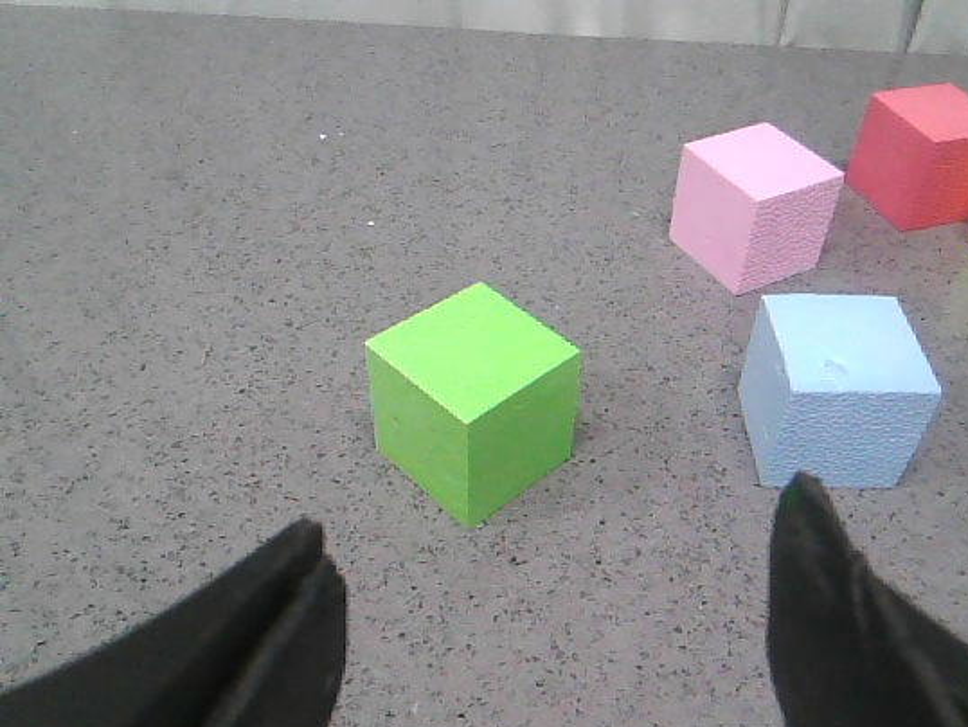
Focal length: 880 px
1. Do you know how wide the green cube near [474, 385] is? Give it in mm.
90 millimetres
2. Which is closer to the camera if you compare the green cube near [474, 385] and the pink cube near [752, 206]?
the green cube
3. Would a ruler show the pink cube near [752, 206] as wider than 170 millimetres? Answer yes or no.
no
